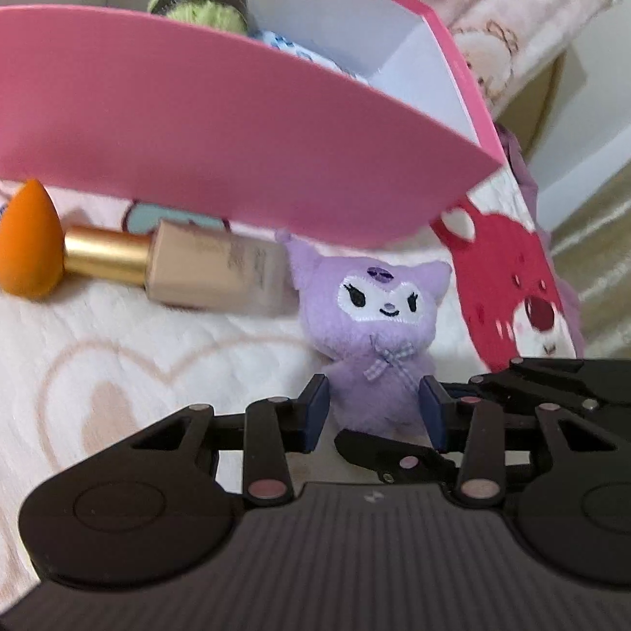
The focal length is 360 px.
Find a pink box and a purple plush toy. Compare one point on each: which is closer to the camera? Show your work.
Pink box: at (99, 99), depth ~ 9.5 cm
Purple plush toy: at (369, 314), depth ~ 16.3 cm
Compare the depths: 9.5 < 16.3
Closer to the camera: pink box
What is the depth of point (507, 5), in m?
0.25
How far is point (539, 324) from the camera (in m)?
0.31
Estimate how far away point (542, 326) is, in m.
0.31
